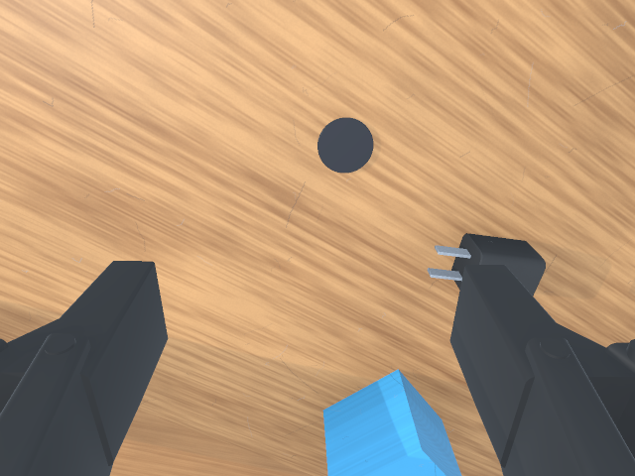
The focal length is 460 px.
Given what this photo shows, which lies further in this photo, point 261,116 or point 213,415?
point 213,415

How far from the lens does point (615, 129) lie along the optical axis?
0.20m

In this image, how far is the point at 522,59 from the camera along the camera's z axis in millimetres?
189

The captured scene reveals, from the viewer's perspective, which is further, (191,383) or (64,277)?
(191,383)

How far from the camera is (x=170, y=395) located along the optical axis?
26.6 centimetres

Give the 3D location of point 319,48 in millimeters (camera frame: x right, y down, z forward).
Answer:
(1, -76, 183)

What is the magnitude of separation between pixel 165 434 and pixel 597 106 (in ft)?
0.96

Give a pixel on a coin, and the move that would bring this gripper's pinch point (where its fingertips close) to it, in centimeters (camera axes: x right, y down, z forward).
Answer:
[345,145], offset (1.4, -5.7, 9.0)

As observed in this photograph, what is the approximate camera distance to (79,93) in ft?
0.61

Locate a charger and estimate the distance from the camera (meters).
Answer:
(493,254), 0.206 meters

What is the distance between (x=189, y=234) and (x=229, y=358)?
3.12 inches

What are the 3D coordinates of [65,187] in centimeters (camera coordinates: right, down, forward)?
(-11.3, -2.2, 20.4)

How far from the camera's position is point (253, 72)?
0.610 feet

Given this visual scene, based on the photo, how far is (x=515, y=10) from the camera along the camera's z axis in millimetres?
180

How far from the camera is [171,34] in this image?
0.583 ft

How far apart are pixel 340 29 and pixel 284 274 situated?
0.381 ft

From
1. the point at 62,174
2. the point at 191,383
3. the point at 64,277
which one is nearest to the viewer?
the point at 62,174

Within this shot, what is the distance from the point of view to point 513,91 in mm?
195

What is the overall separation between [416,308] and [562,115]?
0.381 feet

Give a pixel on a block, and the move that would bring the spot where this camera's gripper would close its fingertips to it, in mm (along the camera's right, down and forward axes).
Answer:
(387, 433), offset (38, 86, 127)
